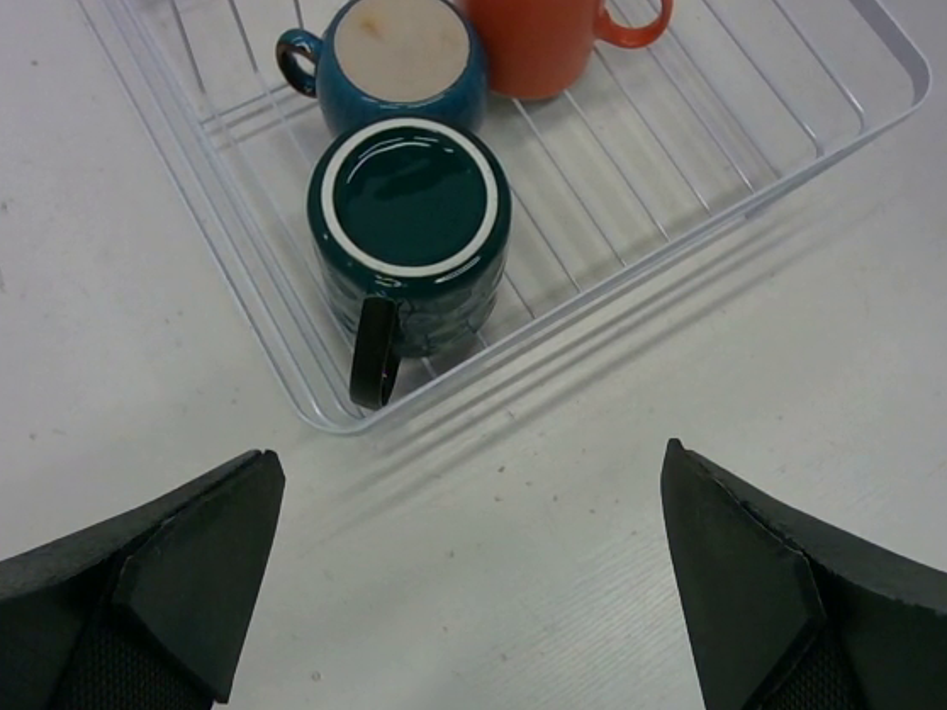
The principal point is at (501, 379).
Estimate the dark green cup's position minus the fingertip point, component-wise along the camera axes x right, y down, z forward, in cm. (-2.8, -9.8, 11.5)
